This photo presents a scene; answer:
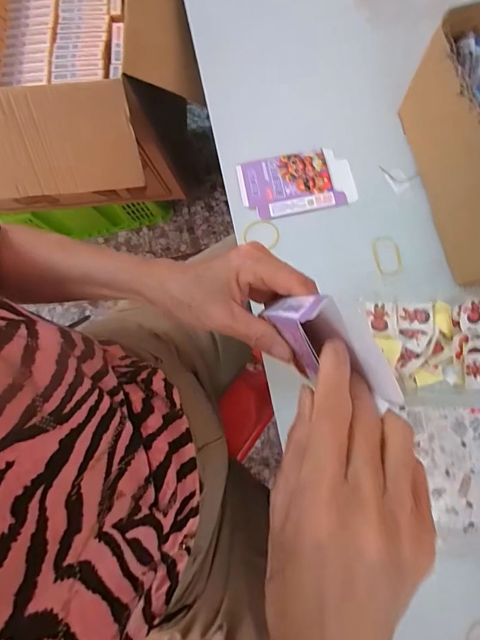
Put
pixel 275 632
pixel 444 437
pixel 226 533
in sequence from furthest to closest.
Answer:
1. pixel 226 533
2. pixel 444 437
3. pixel 275 632

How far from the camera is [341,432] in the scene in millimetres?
198

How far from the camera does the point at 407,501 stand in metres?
0.192

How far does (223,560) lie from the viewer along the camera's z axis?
535 millimetres

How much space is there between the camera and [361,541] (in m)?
0.178

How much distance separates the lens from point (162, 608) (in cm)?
41.5

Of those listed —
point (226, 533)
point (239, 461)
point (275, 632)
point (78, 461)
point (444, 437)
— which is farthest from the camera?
point (239, 461)

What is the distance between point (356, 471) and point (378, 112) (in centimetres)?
70.1

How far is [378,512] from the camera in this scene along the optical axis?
0.598ft

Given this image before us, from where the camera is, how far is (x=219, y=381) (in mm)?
609

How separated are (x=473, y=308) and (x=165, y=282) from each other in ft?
1.109

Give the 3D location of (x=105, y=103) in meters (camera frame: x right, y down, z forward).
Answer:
(-0.206, -0.341, 0.554)

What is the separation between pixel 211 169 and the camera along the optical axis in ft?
4.179

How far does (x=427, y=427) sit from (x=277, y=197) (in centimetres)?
31.5

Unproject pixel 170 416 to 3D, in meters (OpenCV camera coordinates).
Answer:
(-0.063, 0.084, 0.415)

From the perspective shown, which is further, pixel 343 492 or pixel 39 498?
pixel 39 498

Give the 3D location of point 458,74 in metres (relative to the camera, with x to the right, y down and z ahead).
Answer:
(0.210, -0.235, 0.306)

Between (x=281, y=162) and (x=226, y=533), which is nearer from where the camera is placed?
(x=281, y=162)

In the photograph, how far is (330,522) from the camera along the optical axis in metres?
0.183

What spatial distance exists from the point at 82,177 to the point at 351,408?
24.26 inches

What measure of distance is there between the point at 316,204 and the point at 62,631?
42.7 centimetres

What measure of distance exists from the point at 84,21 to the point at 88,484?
0.752m

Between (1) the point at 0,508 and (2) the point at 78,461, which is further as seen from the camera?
(2) the point at 78,461
